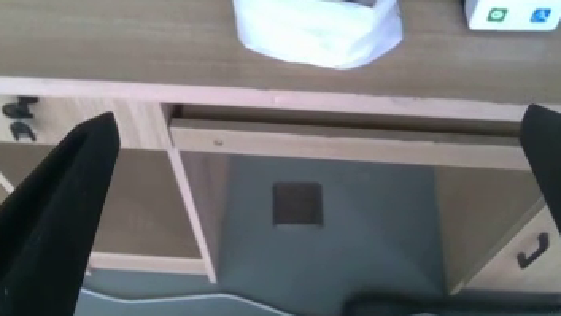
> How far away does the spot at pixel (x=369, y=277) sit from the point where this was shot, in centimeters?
117.0cm
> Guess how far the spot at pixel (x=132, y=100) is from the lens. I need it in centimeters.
56.2cm
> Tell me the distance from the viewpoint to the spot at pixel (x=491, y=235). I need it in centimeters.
90.5cm
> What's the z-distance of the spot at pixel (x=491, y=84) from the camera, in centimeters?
52.8cm
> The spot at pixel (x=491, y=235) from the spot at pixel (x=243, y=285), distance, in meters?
0.522m
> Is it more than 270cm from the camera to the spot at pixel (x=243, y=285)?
no
